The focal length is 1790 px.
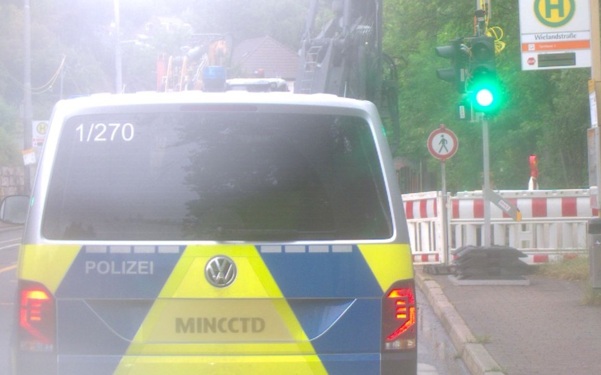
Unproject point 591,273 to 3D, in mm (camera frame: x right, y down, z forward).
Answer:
(3632, 1068, 22482)

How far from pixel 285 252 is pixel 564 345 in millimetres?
7674

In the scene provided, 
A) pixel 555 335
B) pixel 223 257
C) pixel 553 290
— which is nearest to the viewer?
pixel 223 257

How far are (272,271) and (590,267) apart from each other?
611 inches

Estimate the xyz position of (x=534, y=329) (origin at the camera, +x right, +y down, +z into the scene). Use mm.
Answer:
(2122, 1280, 16321)

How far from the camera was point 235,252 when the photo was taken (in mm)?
7530

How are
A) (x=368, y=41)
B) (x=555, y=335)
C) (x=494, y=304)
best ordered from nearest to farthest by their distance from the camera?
(x=555, y=335), (x=494, y=304), (x=368, y=41)

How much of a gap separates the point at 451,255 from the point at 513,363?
10.5 m

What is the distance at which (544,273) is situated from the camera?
2373cm

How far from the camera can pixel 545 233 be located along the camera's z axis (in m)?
23.6

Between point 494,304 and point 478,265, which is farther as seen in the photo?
point 478,265

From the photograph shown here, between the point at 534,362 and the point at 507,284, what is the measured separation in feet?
26.4

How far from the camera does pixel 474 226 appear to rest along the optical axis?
23.9 m

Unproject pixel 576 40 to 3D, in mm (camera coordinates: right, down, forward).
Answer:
(2854, -1513, 18650)

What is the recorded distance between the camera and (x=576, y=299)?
19375mm

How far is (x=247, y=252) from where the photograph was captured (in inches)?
297

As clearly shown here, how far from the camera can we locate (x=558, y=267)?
76.6 ft

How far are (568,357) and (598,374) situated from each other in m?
1.23

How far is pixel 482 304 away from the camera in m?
18.9

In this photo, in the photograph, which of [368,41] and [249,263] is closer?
[249,263]

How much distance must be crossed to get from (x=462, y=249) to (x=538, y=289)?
3.05 m

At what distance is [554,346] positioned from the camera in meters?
14.7
